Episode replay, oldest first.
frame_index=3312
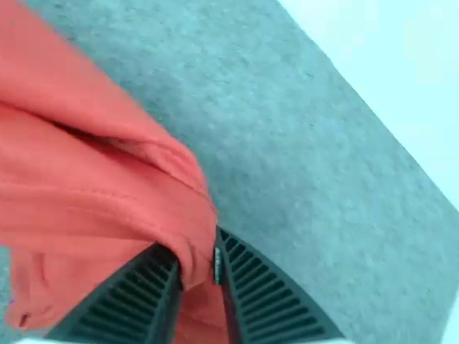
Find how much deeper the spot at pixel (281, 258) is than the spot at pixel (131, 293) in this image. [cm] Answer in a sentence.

Seen from the camera, the spot at pixel (281, 258) lies further off than the spot at pixel (131, 293) by about 31.0cm.

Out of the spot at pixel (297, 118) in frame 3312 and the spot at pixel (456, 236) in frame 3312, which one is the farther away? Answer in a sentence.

Out of the spot at pixel (297, 118) in frame 3312 and the spot at pixel (456, 236) in frame 3312, the one further from the camera is the spot at pixel (456, 236) in frame 3312.

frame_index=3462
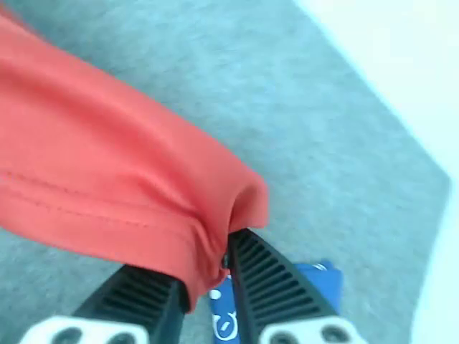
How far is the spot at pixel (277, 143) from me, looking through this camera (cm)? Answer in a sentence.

From the viewpoint of this photo, the spot at pixel (277, 143) is 41.3cm away.

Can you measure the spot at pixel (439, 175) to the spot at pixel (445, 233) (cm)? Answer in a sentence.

The direct distance between the spot at pixel (439, 175) and the spot at pixel (445, 233) works out to 10.0cm.

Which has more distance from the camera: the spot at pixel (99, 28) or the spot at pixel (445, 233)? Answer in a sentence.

In this photo, of the spot at pixel (445, 233) and the spot at pixel (99, 28), the more distant one is the spot at pixel (445, 233).

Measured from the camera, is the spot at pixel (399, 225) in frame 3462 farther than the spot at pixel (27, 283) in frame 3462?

yep

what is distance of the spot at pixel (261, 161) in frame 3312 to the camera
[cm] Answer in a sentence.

The spot at pixel (261, 161) in frame 3312 lies at roughly 40.4cm from the camera.

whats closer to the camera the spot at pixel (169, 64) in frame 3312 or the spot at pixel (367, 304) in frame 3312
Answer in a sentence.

The spot at pixel (169, 64) in frame 3312 and the spot at pixel (367, 304) in frame 3312 differ in depth, and the closer of them is the spot at pixel (169, 64) in frame 3312.

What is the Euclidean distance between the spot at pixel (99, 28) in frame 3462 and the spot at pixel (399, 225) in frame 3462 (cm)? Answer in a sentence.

Measured in 3D, the distance from the spot at pixel (99, 28) in frame 3462 to the spot at pixel (399, 225) in frame 3462 is 48.7cm.

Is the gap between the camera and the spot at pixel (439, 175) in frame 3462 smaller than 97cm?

yep

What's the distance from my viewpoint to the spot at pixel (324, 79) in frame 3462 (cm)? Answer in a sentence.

Looking through the camera, the spot at pixel (324, 79) in frame 3462 is about 45.6cm away.

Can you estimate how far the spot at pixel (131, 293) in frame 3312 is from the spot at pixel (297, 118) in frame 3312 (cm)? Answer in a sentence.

Measured point to point, the spot at pixel (297, 118) in frame 3312 and the spot at pixel (131, 293) in frame 3312 are 36.7cm apart.

